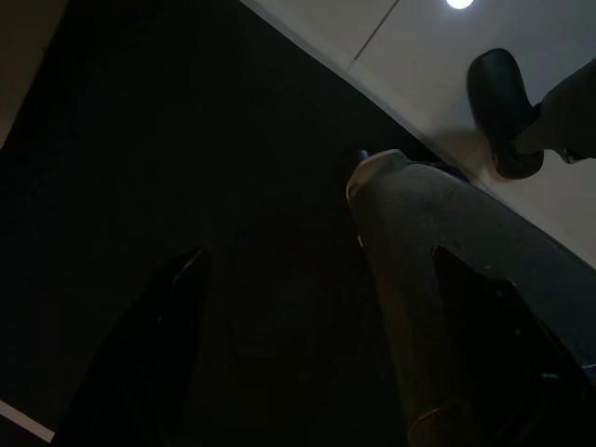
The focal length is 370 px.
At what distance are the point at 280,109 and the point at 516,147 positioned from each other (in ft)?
1.109

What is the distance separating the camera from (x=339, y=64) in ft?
1.756

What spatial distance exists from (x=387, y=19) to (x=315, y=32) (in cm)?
10.3

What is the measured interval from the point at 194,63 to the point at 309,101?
17.3 cm

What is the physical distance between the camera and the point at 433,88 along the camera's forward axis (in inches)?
21.29

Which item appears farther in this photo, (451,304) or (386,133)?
(386,133)

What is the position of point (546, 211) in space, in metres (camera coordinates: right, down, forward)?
(0.392, -0.020, 0.583)

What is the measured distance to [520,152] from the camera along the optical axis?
521mm

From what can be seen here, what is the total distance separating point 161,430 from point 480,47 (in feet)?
2.005

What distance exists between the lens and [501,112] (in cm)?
52.4

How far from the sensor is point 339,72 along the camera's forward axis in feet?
1.762

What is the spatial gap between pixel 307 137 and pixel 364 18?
0.183 meters

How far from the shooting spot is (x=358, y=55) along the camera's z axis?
0.533m

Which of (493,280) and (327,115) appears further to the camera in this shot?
(327,115)

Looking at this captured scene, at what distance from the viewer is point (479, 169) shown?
56.9 centimetres

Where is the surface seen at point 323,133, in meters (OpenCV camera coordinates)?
(0.037, -0.134, 0.549)

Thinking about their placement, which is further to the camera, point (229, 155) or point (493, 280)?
point (229, 155)

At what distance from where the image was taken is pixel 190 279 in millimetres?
94

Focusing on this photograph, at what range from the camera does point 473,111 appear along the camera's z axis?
0.549 m

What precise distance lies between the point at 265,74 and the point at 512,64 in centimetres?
35.0

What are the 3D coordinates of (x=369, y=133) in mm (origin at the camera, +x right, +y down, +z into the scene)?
(105, -134, 551)
